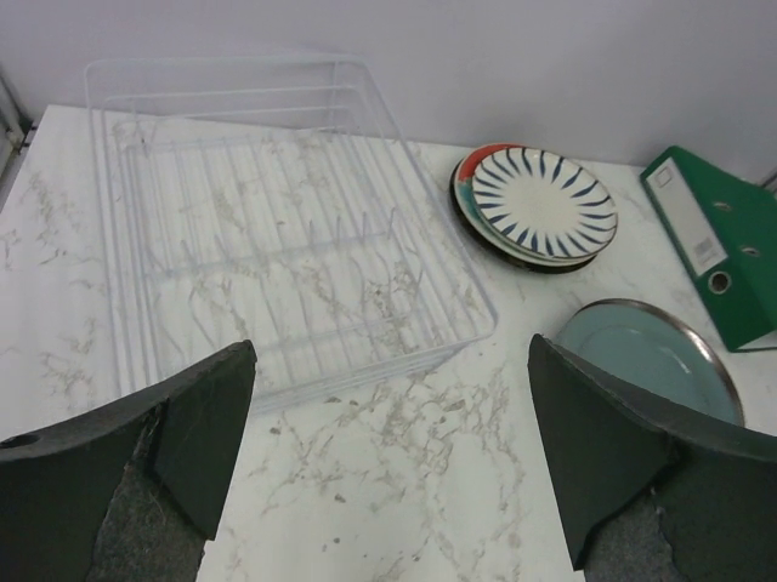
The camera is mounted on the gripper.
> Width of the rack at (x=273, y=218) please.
0.398 meters
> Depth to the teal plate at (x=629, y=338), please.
0.566 meters
